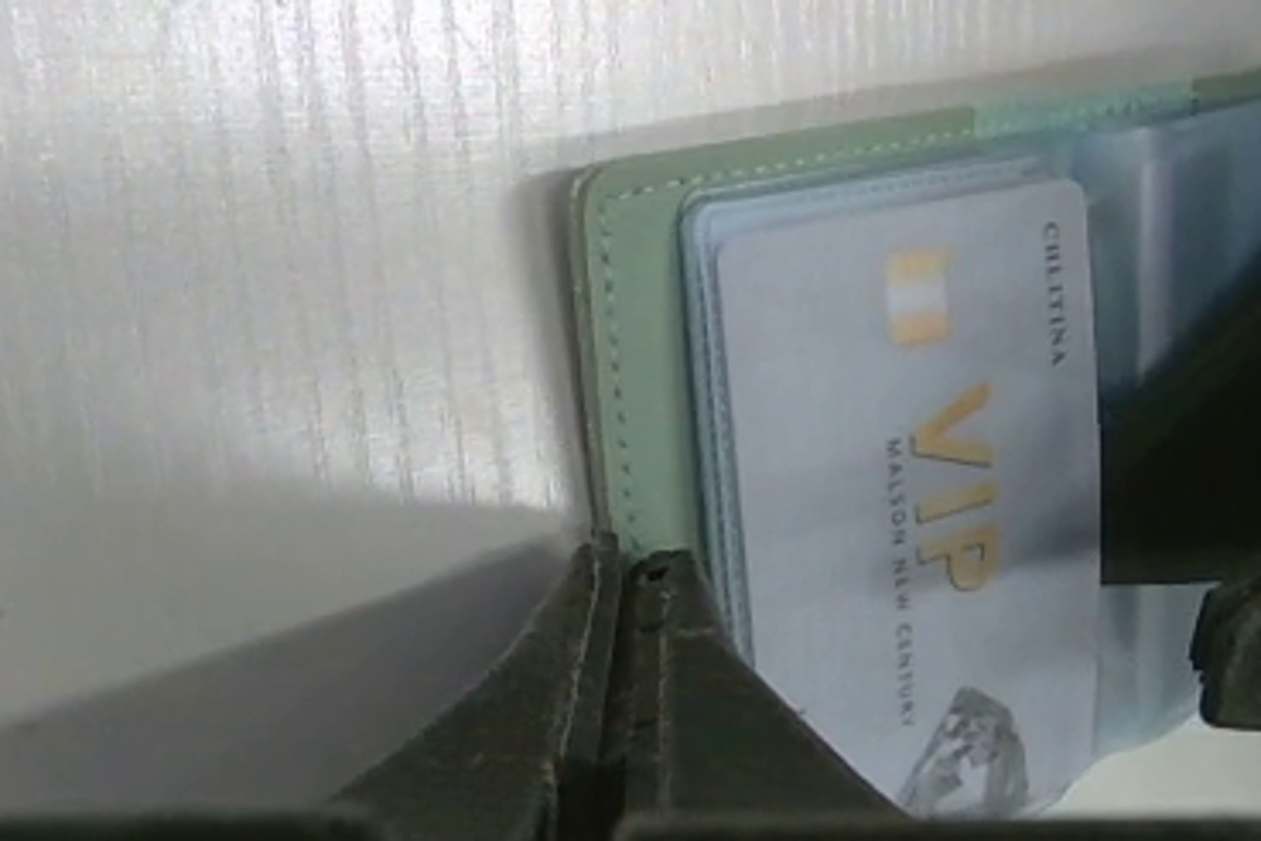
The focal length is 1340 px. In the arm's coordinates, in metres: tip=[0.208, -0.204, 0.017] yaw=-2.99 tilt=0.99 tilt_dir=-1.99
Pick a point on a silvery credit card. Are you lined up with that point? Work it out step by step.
Silvery credit card: at (907, 346)
Spot straight below the gripper: (619, 573)
Offset right in the image ~ 0.032 m
Offset up in the image ~ 0.025 m
Image right, in the arm's axes = (cos(yaw), sin(yaw)) = (cos(-2.99), sin(-2.99)) = (-0.989, -0.151)
Image up, in the arm's axes = (-sin(yaw), cos(yaw)) = (0.151, -0.989)
Move = offset right * image right + offset up * image up = 0.032 * (-0.989, -0.151) + 0.025 * (0.151, -0.989) = (-0.028, -0.030) m
Target = tip + move = (0.208, -0.204) + (-0.028, -0.030) = (0.180, -0.234) m
Distance to move = sqrt((-0.028)**2 + (-0.030)**2) = 0.041 m
Lined up (within 0.02 m)? 0.041 >= 0.02, so no
